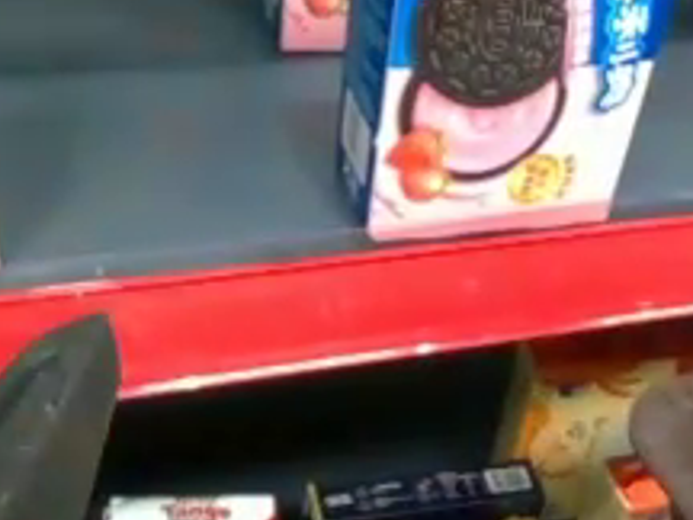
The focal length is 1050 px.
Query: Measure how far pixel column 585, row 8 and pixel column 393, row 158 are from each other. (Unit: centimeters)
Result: 8.1 cm
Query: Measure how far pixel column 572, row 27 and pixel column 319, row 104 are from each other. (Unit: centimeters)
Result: 14.0 cm
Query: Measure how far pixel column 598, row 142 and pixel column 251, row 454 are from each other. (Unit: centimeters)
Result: 47.6 cm
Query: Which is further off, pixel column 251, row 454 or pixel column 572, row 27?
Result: pixel column 251, row 454
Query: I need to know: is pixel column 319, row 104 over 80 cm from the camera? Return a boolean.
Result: false
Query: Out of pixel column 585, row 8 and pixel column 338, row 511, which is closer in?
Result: pixel column 585, row 8
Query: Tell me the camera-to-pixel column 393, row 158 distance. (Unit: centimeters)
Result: 36.6 cm
